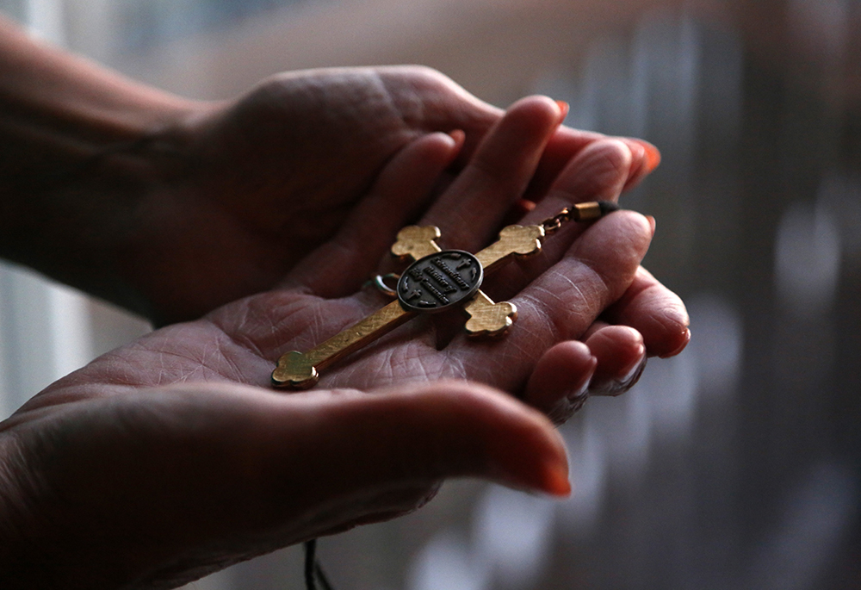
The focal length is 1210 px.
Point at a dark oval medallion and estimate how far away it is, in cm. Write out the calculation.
Pixel: (440, 281)
Opposite edges: (398, 296), (480, 266)
Size in the image = √((480 - 398)² + (296 - 266)²) = 87 px
True size ≈ 2.2 cm
Depth = focal length · true size / size in the image = 1210 · 2.2 / 87 = 30.6 cm
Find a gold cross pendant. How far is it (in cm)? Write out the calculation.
Pixel: (435, 291)
Opposite edges: (272, 379), (613, 203)
Size in the image = √((613 - 272)² + (379 - 203)²) = 384 px
True size ≈ 9.3 cm
Depth = focal length · true size / size in the image = 1210 · 9.3 / 384 = 29.3 cm
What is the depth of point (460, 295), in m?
0.29
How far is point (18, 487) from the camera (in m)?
0.24
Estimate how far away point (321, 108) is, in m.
0.34
